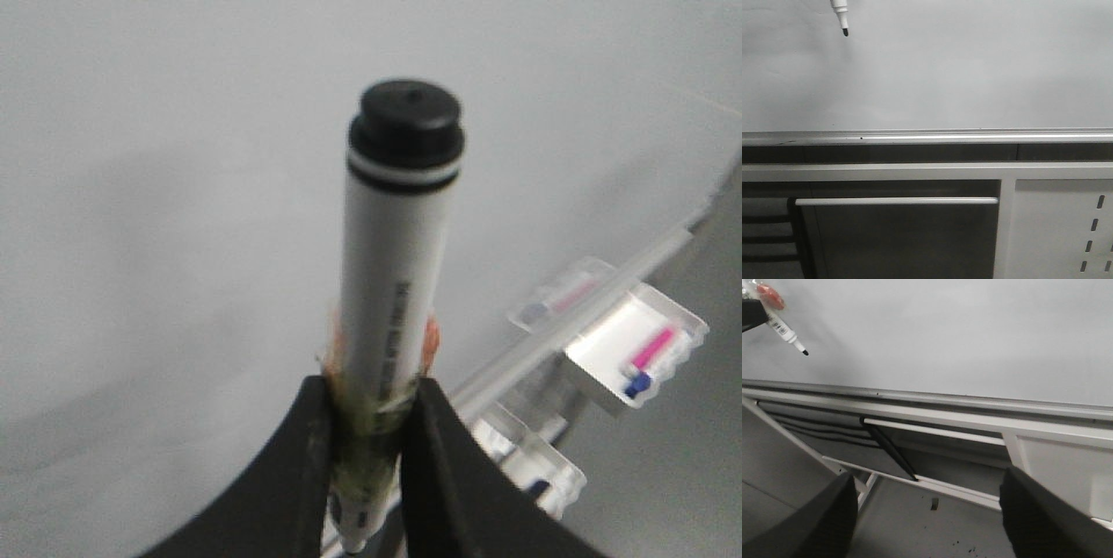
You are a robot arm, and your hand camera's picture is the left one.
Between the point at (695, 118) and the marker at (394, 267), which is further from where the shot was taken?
The point at (695, 118).

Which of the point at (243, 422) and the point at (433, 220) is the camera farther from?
The point at (243, 422).

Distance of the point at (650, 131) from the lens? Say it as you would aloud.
Thirty-three centimetres.

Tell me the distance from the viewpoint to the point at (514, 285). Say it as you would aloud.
Thirty-two centimetres.

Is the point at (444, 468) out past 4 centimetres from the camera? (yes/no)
Yes.

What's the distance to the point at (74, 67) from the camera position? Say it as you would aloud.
Nine centimetres.

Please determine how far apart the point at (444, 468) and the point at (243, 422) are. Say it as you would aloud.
Thirteen centimetres.

